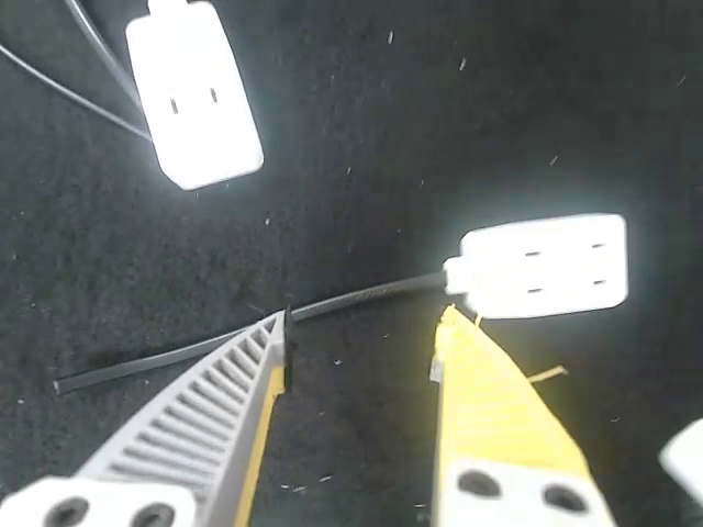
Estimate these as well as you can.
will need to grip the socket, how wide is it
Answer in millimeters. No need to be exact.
32mm
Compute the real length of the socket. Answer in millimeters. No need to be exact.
59mm
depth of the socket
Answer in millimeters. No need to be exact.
162mm
